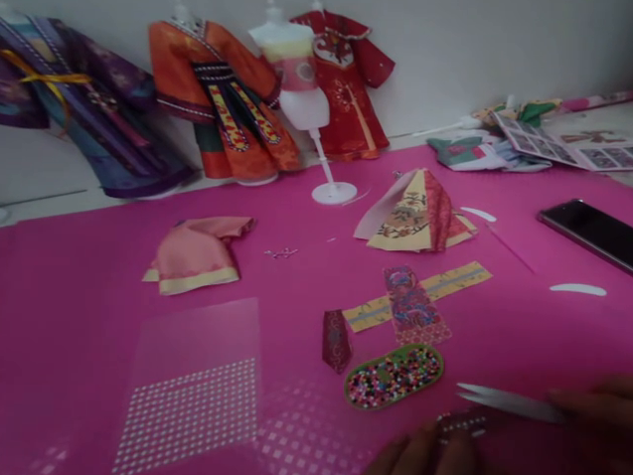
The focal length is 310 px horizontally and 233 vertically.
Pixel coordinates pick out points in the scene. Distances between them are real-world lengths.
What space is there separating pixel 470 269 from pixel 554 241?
119 mm

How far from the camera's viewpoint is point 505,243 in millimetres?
311

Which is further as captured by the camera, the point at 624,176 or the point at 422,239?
the point at 624,176

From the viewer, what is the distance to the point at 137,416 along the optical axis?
0.26 m

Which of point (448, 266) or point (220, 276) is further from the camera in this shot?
point (220, 276)

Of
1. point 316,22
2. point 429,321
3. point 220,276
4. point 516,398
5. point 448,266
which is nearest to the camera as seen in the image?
point 516,398

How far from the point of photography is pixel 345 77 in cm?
44.5

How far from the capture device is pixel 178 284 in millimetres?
347

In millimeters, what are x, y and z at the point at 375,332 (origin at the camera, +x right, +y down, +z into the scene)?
(51, 110, 266)

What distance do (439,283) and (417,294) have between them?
0.03 metres

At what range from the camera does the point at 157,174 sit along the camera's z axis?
1.613 feet

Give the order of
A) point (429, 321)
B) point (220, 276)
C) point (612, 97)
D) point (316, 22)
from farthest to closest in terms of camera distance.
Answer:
point (612, 97) > point (316, 22) > point (220, 276) > point (429, 321)

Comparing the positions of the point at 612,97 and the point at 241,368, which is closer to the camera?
the point at 241,368

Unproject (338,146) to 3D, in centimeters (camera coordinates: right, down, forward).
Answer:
(3.8, -19.0, 50.5)

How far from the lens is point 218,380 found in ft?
0.89

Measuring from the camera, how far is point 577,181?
1.259 ft

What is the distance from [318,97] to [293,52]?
50 mm

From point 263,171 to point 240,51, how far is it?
181 millimetres

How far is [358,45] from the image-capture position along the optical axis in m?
0.44

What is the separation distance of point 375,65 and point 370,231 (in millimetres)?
341

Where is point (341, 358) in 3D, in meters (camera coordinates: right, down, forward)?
(0.021, 0.129, 0.255)

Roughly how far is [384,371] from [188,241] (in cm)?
26.4

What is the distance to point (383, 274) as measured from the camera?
315 millimetres
